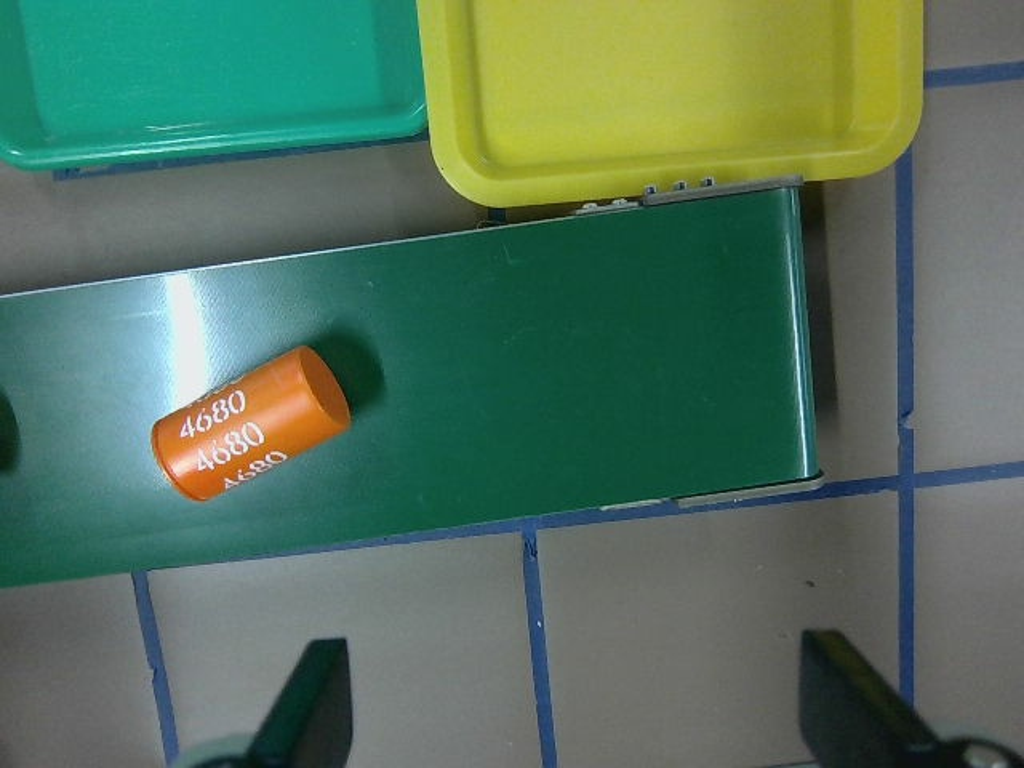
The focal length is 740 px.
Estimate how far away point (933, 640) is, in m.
0.491
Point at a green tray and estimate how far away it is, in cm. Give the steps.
Location: (599, 359)
Opposite edges: (379, 246), (418, 530)
Span in the image = sqrt((418 - 379)^2 + (530 - 246)^2) = 287 px
Physical span: about 14.8 cm
Depth = focal length * physical span / span in the image = 740 * 14.8 / 287 = 38.2 cm
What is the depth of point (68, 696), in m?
0.483
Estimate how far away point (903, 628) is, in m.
0.488
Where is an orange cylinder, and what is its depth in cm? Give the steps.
Location: (285, 407)
Opposite edges: (163, 471), (336, 380)
Span in the image = sqrt((336 - 163)^2 + (471 - 380)^2) = 195 px
Physical span: about 9.3 cm
Depth = focal length * physical span / span in the image = 740 * 9.3 / 195 = 35.3 cm
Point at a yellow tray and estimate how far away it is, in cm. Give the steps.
Location: (564, 100)
Opposite edges: (428, 103), (920, 103)
Span in the image = 920 - 428 = 492 px
Physical span: about 26.5 cm
Depth = focal length * physical span / span in the image = 740 * 26.5 / 492 = 39.9 cm
